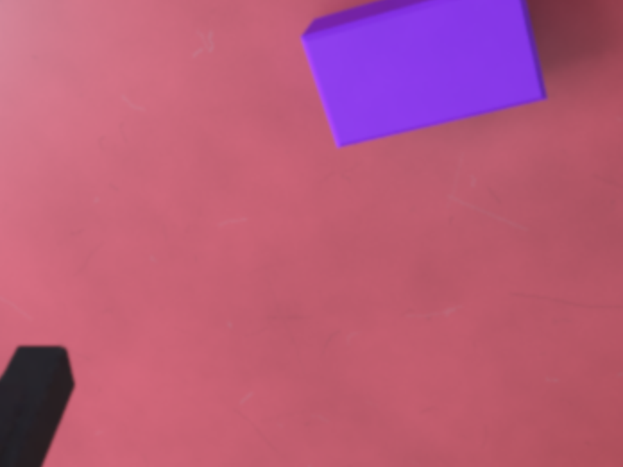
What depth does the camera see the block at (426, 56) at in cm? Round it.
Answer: 18
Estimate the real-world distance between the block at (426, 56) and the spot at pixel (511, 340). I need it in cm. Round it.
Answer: 11
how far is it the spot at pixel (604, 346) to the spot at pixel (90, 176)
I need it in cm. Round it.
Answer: 17
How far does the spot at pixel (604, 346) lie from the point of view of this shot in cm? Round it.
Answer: 24
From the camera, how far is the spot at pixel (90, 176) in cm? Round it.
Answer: 24
